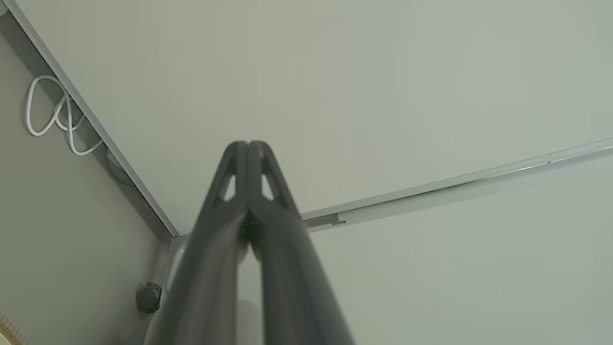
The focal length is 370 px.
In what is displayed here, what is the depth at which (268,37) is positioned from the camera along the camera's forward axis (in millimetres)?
644

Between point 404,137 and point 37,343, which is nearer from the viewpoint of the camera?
point 37,343

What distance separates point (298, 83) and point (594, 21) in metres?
0.545

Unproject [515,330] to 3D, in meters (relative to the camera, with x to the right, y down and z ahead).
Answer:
(0.685, 0.515, 1.342)

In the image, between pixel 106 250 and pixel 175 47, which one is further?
pixel 106 250

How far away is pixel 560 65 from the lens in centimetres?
73.3

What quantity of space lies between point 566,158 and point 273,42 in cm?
70.0

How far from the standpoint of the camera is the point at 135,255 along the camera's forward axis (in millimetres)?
864

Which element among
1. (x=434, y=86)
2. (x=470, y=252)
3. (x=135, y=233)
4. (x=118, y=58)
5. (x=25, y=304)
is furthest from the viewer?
(x=470, y=252)

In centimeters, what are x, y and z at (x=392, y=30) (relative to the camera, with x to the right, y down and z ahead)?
(15.8, -25.7, 66.0)

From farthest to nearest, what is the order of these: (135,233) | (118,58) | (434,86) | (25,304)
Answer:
(135,233), (434,86), (118,58), (25,304)

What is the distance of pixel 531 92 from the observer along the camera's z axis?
2.526 feet

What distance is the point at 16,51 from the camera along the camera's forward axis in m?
0.625

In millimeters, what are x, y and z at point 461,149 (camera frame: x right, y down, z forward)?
(339, -54, 852)

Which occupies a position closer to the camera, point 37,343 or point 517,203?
point 37,343

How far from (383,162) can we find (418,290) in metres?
0.503

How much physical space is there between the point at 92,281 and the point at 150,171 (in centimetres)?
25.5

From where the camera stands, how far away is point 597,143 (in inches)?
33.98

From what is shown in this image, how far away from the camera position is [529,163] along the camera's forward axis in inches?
34.68

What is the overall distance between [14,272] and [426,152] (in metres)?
0.818

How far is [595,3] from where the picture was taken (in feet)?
2.151

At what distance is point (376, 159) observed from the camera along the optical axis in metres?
0.851

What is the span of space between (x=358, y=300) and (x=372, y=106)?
0.671 metres
